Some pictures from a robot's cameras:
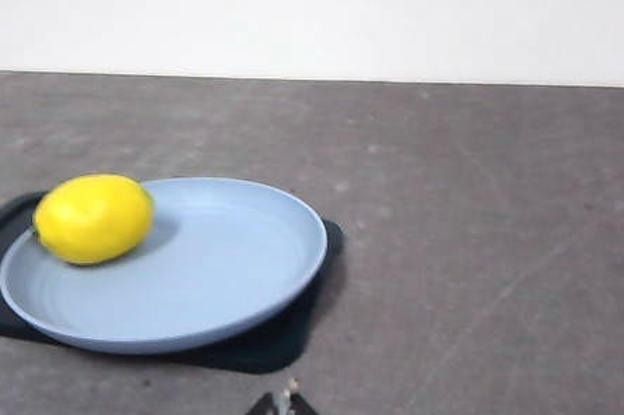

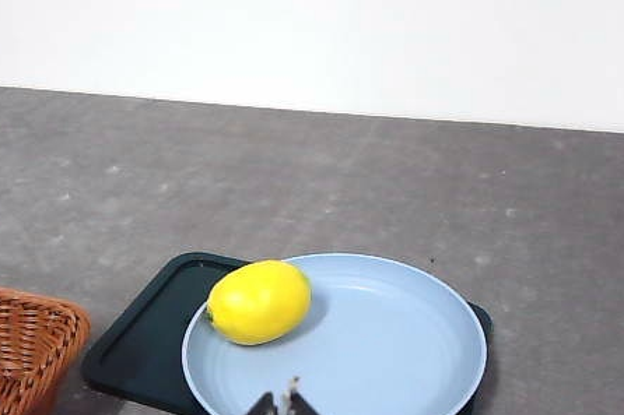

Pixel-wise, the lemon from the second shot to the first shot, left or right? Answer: Left
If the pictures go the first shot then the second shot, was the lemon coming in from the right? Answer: No
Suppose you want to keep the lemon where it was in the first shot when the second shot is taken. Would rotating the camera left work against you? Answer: Yes
